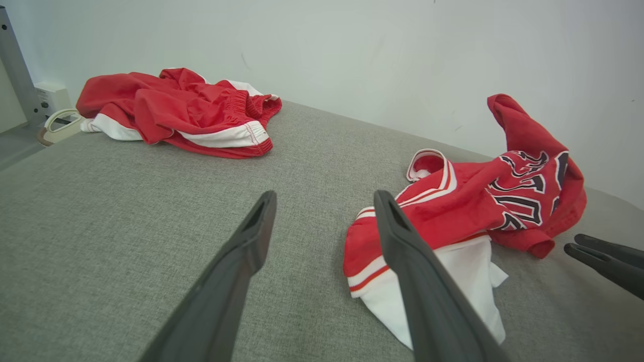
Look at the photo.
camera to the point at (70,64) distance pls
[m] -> 0.611m.
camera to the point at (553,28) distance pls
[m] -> 0.470m.
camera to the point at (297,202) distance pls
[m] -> 0.222m.
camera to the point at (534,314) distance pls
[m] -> 0.184m.
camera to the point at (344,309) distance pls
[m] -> 0.164m.
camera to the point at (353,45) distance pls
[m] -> 0.535m.
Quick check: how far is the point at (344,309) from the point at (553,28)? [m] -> 0.704m.
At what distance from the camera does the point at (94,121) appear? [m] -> 0.237m.
